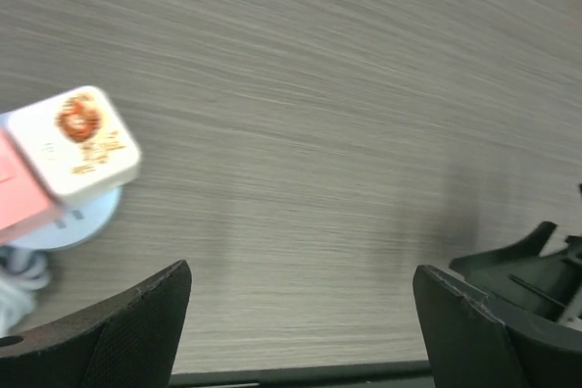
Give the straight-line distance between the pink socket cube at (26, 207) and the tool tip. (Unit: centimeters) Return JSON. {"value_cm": 17.6}
